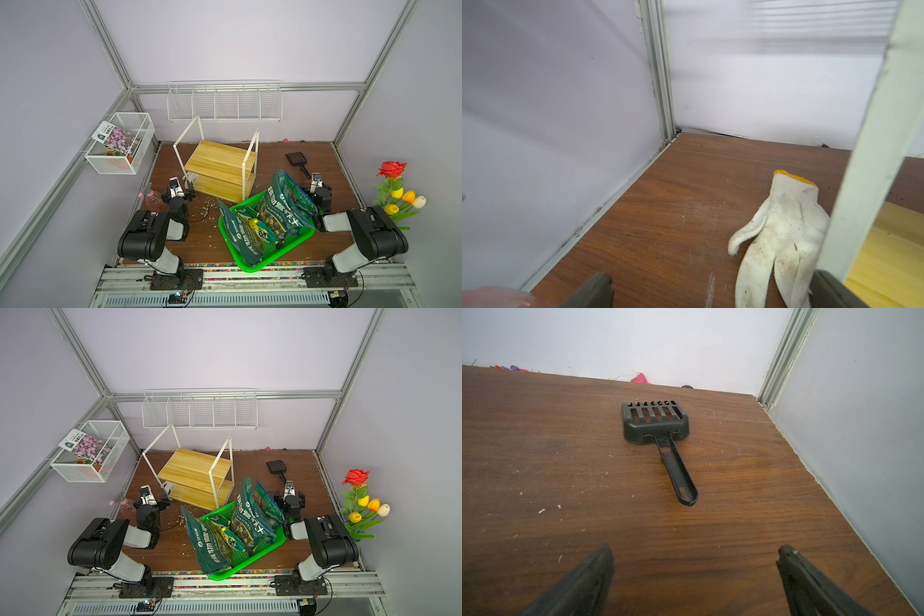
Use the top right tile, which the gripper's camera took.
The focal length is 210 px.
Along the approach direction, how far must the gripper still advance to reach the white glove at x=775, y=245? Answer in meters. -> 0.106m
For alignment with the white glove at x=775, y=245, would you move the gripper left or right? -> right
